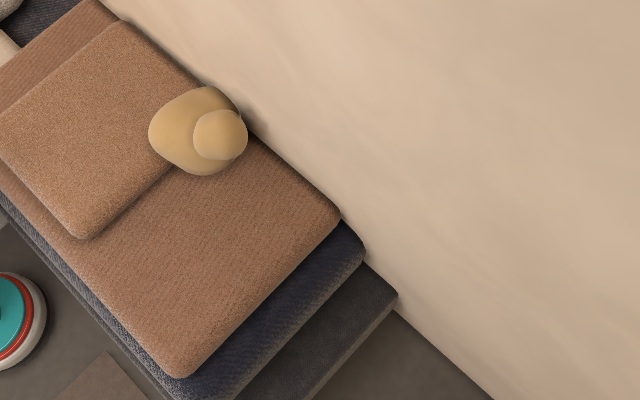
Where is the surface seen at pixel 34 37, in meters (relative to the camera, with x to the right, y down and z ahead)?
(-1.082, -0.616, 2.182)

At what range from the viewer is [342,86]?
107.9 cm

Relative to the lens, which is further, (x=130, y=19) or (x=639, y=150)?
(x=130, y=19)

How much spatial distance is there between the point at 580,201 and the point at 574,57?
0.255m

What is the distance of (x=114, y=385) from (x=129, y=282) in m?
0.810

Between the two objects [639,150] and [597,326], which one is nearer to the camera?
[639,150]

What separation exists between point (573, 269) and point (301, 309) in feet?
3.309

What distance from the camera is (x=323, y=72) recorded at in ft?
3.596

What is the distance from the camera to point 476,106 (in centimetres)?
79.6

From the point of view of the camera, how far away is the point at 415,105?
36.36 inches

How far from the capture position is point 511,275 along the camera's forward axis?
1154mm

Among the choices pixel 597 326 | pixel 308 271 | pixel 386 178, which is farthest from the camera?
pixel 308 271

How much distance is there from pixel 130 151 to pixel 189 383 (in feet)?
2.371

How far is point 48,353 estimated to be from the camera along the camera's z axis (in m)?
2.368

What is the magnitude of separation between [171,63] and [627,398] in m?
1.576

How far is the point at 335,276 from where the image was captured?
1.844 m

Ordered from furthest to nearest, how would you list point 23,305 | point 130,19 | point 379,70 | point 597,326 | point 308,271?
point 23,305
point 130,19
point 308,271
point 597,326
point 379,70

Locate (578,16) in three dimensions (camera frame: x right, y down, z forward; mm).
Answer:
(248, -176, 551)

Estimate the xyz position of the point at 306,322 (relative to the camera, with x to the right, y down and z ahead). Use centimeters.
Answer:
(-4.7, 42.9, 201.7)

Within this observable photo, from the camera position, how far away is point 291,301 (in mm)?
1779

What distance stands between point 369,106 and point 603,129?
0.480 m

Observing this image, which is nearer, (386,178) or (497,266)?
(497,266)

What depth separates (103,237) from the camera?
5.782 ft
